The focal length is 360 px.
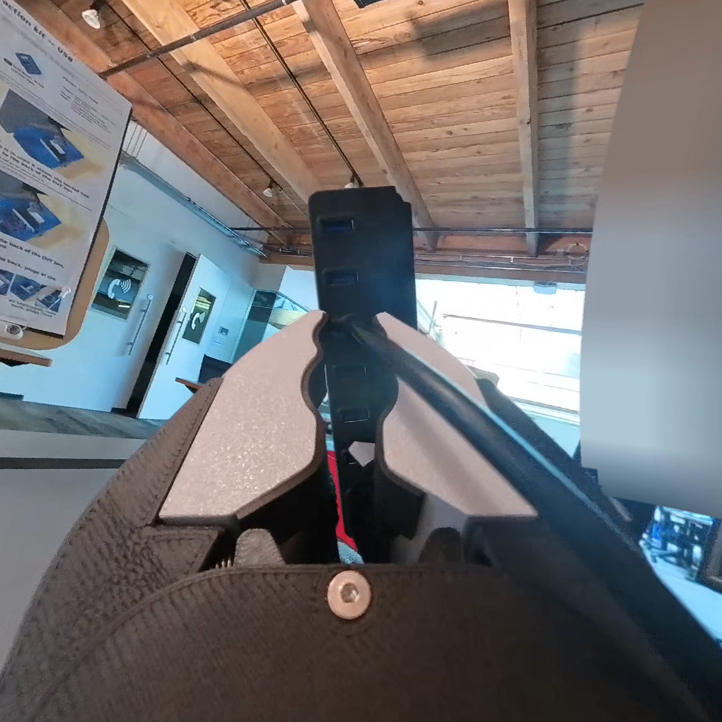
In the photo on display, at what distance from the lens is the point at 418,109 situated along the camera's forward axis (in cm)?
300.6

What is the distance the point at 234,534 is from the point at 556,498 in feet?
0.187

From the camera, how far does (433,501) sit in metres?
0.067

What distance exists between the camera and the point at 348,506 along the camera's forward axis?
0.179 m

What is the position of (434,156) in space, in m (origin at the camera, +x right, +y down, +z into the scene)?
(0.718, -2.009, 3.489)

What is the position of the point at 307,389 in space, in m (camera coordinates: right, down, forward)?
(-0.014, 0.007, 0.091)

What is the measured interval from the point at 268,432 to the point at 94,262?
62.4cm

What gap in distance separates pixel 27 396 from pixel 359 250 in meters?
5.176

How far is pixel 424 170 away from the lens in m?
3.717

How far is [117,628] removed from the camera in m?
0.048

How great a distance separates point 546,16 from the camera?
6.944 feet

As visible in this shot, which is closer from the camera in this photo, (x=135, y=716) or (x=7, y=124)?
(x=135, y=716)

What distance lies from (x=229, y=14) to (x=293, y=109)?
87.1cm

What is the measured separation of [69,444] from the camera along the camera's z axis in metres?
0.602

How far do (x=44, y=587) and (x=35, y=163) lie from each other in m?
0.660

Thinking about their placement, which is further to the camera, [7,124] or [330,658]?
[7,124]

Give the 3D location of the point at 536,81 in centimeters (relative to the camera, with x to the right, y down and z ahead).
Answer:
(120.7, -192.7, 244.3)

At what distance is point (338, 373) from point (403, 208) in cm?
7.5

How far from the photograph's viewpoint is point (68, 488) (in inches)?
17.12

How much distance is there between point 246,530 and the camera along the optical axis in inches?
2.48
